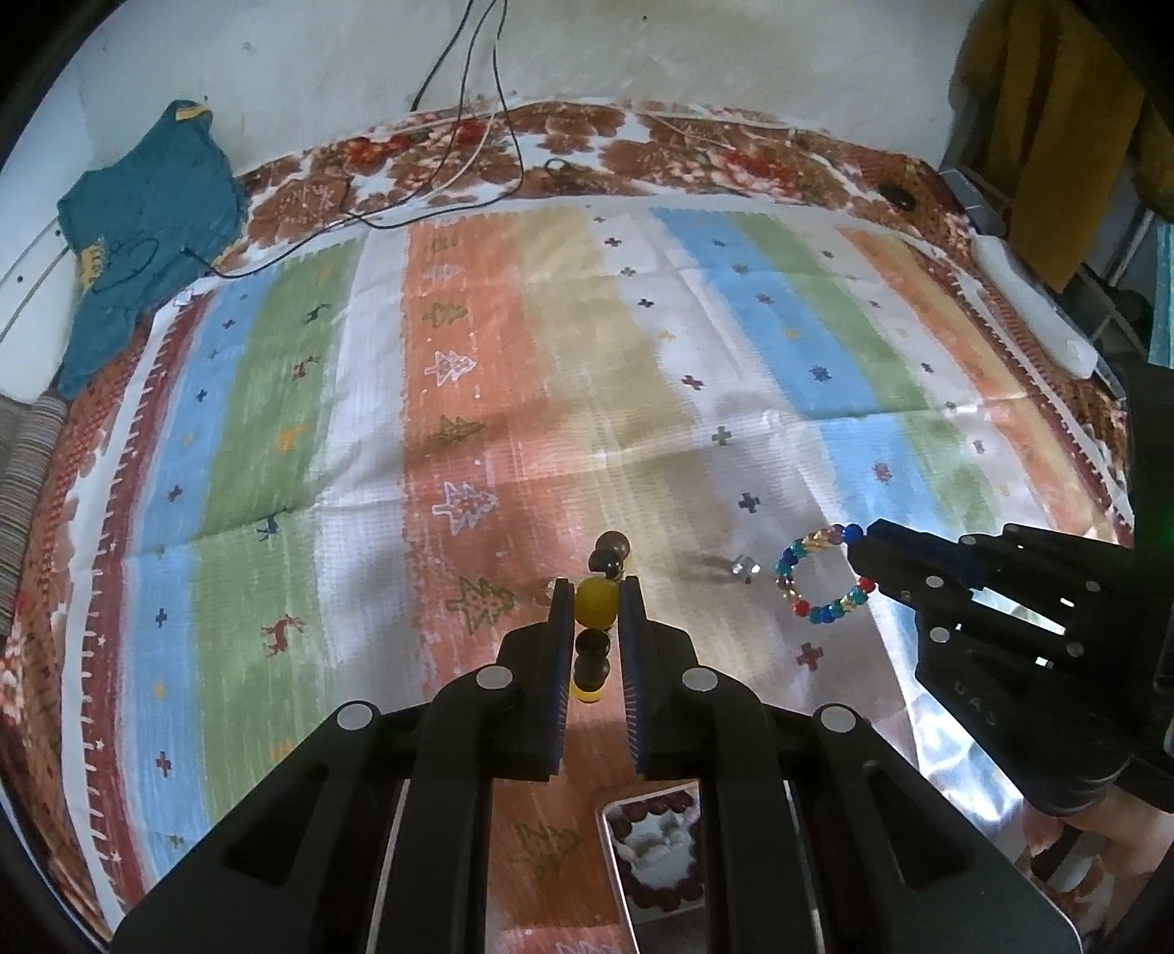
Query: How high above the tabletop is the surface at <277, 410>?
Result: Relative to the tabletop, the height of the surface at <277, 410> is 0.0 centimeters.
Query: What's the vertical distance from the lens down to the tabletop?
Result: The lens's height over the tabletop is 26.3 centimeters.
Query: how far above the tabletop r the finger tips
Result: To bring its tips level with the tabletop, the hand must descend 13.3 centimeters.
